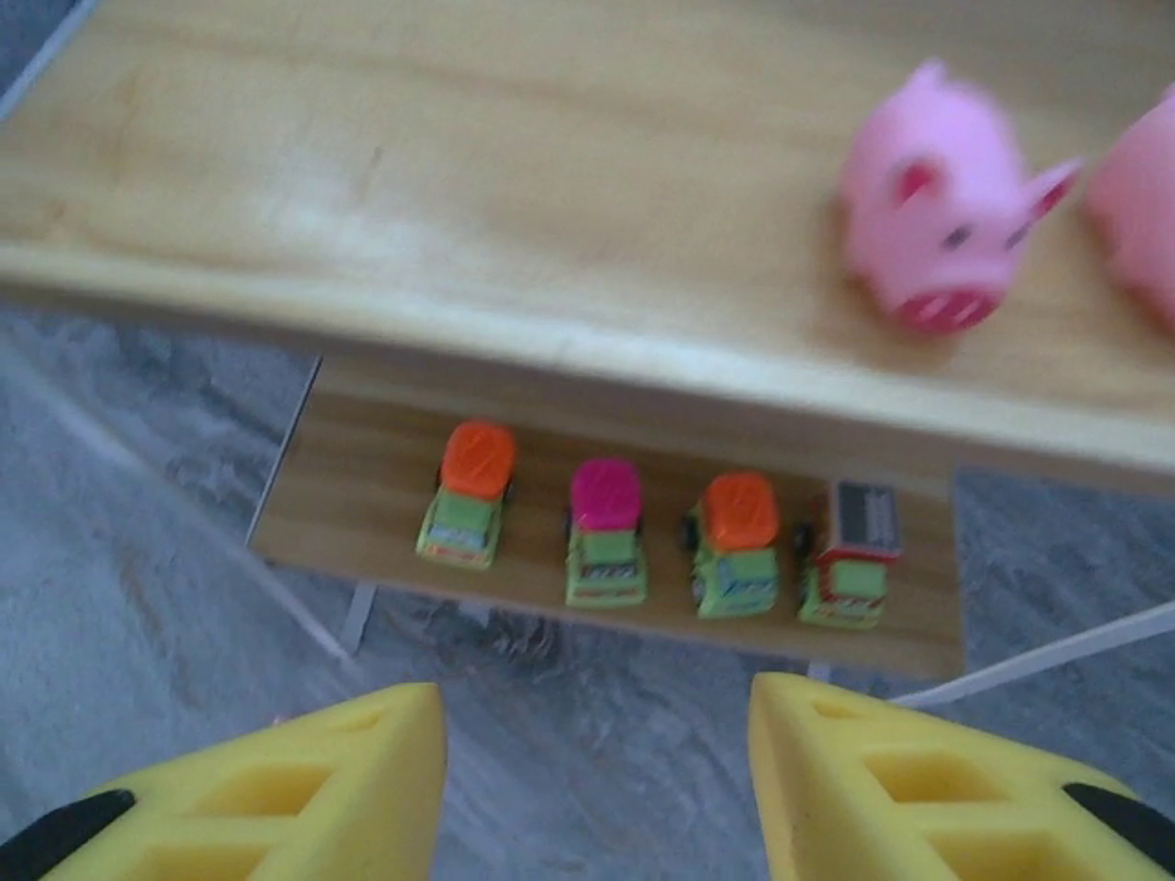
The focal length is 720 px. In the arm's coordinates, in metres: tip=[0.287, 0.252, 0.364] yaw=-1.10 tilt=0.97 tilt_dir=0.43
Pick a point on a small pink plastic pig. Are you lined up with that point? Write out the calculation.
Small pink plastic pig: pixel (940, 200)
Spot straight below the gripper: (561, 822)
Error right in the image ≈ 0.060 m
Error up in the image ≈ 0.080 m
Image right, in the arm's axes = (cos(yaw), sin(yaw)) = (cos(-1.10), sin(-1.10)) = (0.454, -0.891)
Image up, in the arm's axes = (-sin(yaw), cos(yaw)) = (0.891, 0.454)
Move = error right · image right + error up · image up = 0.060 · (0.454, -0.891) + 0.080 · (0.891, 0.454) = (0.099, -0.017) m
Goal = tip + move = (0.287, 0.252) + (0.099, -0.017) = (0.386, 0.235) m
Distance to move = √(0.099² + (-0.017)²) = 0.100 m
Lined up (within 0.02 m)? 0.100 ≥ 0.02, so no
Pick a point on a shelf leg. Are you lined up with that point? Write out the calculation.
Shelf leg: pixel (940, 696)
Spot straight below the gripper: (561, 822)
Error right in the image ≈ 0.152 m
Error up in the image ≈ 0.038 m
Image right, in the arm's axes = (cos(yaw), sin(yaw)) = (cos(-1.10), sin(-1.10)) = (0.454, -0.891)
Image up, in the arm's axes = (-sin(yaw), cos(yaw)) = (0.891, 0.454)
Move = error right · image right + error up · image up = 0.152 · (0.454, -0.891) + 0.038 · (0.891, 0.454) = (0.103, -0.118) m
Goal = tip + move = (0.287, 0.252) + (0.103, -0.118) = (0.390, 0.134) m
Distance to move = √(0.103² + (-0.118)²) = 0.157 m
Lined up (within 0.02 m)? 0.157 ≥ 0.02, so no
